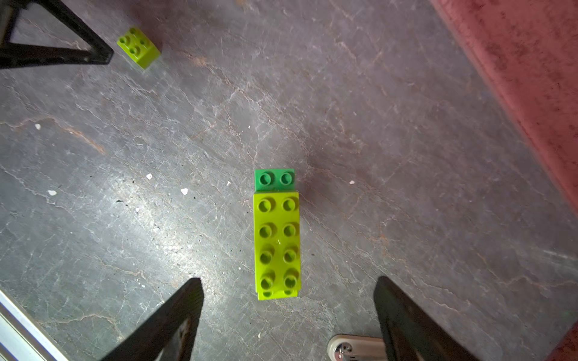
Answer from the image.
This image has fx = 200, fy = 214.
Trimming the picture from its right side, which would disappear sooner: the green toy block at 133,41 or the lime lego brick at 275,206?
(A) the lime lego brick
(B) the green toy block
(A)
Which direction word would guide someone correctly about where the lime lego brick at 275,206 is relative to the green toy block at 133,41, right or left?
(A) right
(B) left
(A)
